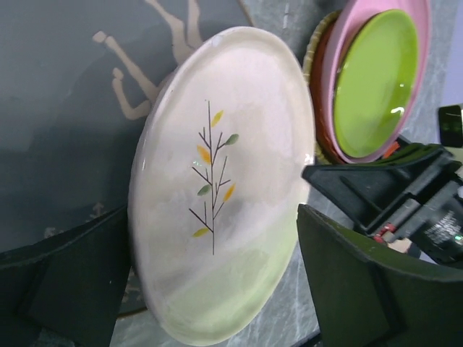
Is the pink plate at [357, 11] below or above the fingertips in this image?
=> Above
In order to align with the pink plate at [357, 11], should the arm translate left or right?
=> Right
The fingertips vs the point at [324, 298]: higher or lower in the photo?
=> Higher
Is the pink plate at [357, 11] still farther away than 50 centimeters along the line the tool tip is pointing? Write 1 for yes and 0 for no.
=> 0
